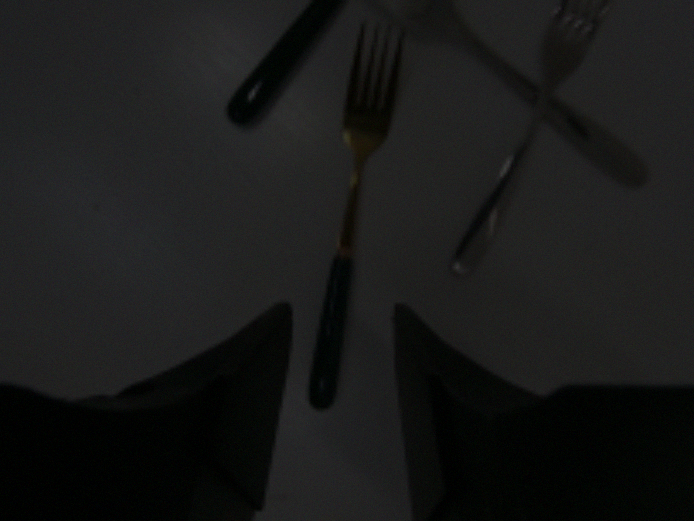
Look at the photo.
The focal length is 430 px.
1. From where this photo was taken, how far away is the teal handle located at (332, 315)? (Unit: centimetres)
21.9 centimeters.
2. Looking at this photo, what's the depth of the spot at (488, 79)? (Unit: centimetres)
20.8 centimeters.
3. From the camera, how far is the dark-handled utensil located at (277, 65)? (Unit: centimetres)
20.0 centimeters.
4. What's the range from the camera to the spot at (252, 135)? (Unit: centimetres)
21.2 centimeters.
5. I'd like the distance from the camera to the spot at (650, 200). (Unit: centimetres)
21.8 centimeters.
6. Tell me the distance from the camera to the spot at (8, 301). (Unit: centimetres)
22.4 centimeters.
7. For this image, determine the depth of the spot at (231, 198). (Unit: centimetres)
21.6 centimeters.
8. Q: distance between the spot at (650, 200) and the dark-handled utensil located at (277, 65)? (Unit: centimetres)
20.0 centimeters.
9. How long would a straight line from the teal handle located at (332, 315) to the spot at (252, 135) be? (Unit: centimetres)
9.9 centimeters.
